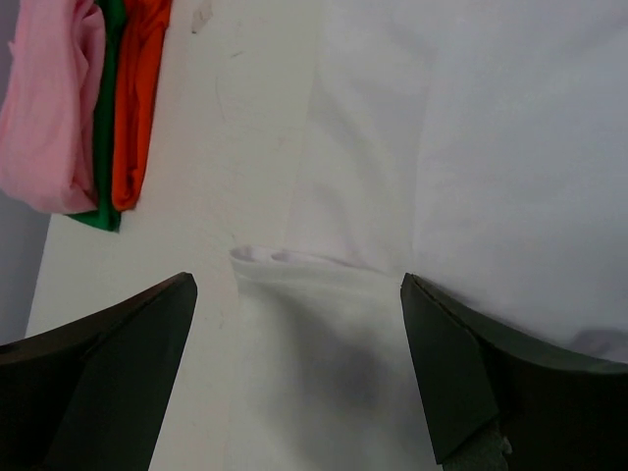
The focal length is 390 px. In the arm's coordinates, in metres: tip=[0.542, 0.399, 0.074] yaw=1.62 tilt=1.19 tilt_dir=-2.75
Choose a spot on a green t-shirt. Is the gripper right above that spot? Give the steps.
Green t-shirt: pixel (103, 218)
Going straight down, the gripper lands at: (356, 288)
Offset right in the picture ≈ -0.277 m
Offset up in the picture ≈ 0.072 m
Picture right, in the arm's axes = (cos(yaw), sin(yaw)) = (cos(1.62), sin(1.62)) = (-0.049, 0.999)
Picture up, in the arm's axes = (-sin(yaw), cos(yaw)) = (-0.999, -0.049)
Move = offset right × picture right + offset up × picture up = -0.277 × (-0.049, 0.999) + 0.072 × (-0.999, -0.049) = (-0.058, -0.280) m
Target = tip + move = (0.542, 0.399) + (-0.058, -0.280) = (0.484, 0.119) m
Distance to move = √((-0.058)² + (-0.280)²) = 0.286 m
Lined up (within 0.02 m)? 0.286 ≥ 0.02, so no
